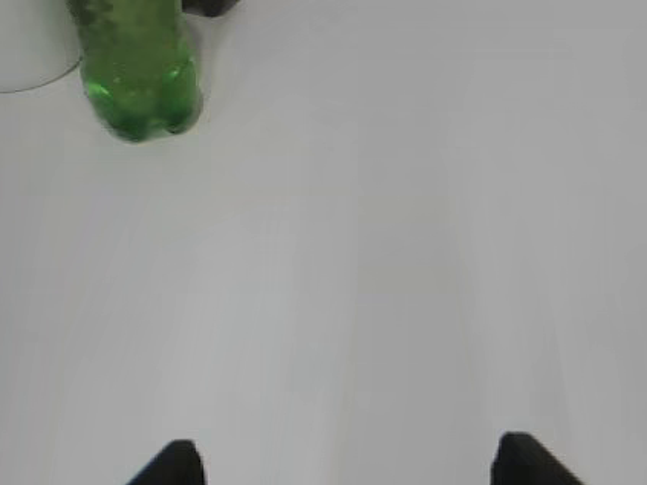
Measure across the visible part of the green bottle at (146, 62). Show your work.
True size: about 5.5 cm
Opposite edges: (81, 75), (191, 54)
Size in pixels = sqrt((191 - 81)^2 + (75 - 54)^2) = 112 px
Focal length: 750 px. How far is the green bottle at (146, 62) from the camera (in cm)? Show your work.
Distance = focal length * true size / size in pixels = 750 * 5.5 / 112 = 36.8 cm
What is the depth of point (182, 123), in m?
0.406
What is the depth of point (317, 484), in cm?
29.7
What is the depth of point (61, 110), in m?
0.415
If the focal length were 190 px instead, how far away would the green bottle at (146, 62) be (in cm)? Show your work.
Distance = focal length * true size / size in pixels = 190 * 5.5 / 112 = 9.3 cm
